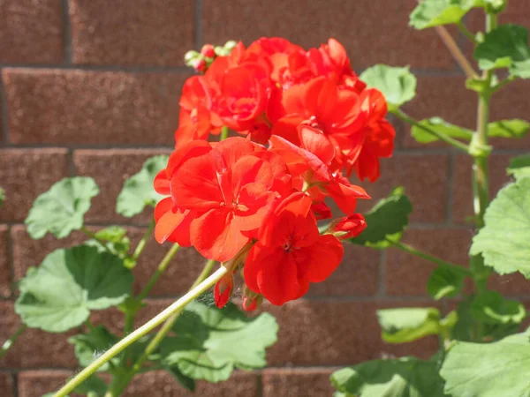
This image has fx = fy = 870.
What's the z-distance of the cluster of red blooms at (271, 165) from the camera?
A) 5.0 in B) 3.2 in C) 7.9 in D) 12.4 in
D

From where the camera stands, is the red geranium flower at (291, 252) or the green stem at (428, 257) closer?
A) the red geranium flower B) the green stem
A

Is the breadth of the red geranium flower at (291, 252) smaller than 3.8 in?
A) Yes B) No
A

Does the cluster of red blooms at (271, 165) stretch wider than 9.9 in?
A) No B) Yes
A

Estimate the actual length of the green stem at (428, 257).
A) 6.5 in B) 3.6 in C) 2.0 in D) 1.1 in
C

The dark green leaf at (71, 288) — how long is it?
A) 2.6 in B) 3.9 in
A

camera to the dark green leaf at (71, 288) distance pls
A) 5.1 in B) 19.5 in C) 10.0 in
B

